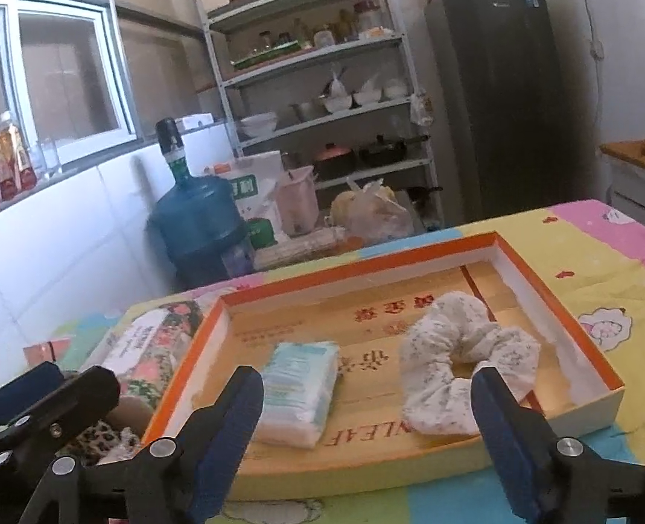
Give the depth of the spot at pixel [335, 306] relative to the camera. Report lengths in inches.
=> 14.3 in.
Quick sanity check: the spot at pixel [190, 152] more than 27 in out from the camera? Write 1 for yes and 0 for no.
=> 1
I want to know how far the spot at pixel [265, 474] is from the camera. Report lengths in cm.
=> 17.1 cm.
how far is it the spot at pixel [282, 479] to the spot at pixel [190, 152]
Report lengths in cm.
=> 147.0 cm.
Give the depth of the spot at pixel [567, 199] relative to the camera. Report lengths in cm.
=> 169.2 cm.
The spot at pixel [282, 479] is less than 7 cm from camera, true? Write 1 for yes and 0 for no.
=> 0
